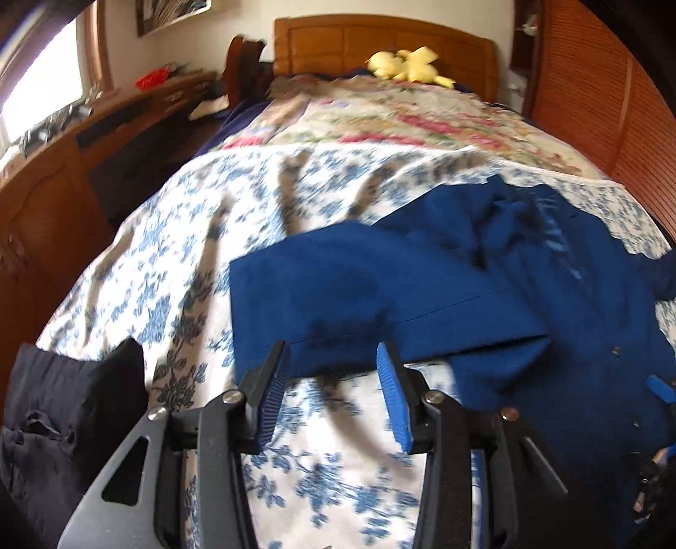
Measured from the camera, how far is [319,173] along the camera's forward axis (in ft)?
1.283

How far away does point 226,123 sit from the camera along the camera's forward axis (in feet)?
2.307

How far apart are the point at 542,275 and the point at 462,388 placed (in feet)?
0.633

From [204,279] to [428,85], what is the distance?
143.8 centimetres

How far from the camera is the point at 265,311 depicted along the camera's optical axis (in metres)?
0.209

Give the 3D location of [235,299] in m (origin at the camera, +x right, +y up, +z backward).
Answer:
(-0.090, -0.017, -0.221)

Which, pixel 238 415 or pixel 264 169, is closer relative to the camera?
pixel 238 415

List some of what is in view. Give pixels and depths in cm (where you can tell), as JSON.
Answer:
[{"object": "pink-flowered quilt", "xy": [380, 123], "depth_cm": 63.8}, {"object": "bed", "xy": [169, 262], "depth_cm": 25.9}, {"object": "dark garment", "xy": [72, 414]}]

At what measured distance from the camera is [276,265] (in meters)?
0.234

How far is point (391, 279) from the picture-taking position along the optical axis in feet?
0.670

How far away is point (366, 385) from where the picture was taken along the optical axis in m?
0.178

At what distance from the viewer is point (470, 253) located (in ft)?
0.780

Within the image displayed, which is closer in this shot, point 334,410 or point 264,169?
point 334,410

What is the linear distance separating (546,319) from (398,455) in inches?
7.84

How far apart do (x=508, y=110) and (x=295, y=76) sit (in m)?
1.259

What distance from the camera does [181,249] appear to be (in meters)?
0.271

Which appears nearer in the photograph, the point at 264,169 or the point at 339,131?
the point at 264,169

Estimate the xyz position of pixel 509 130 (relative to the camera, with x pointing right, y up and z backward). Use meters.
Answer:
(0.712, 0.614, -0.751)
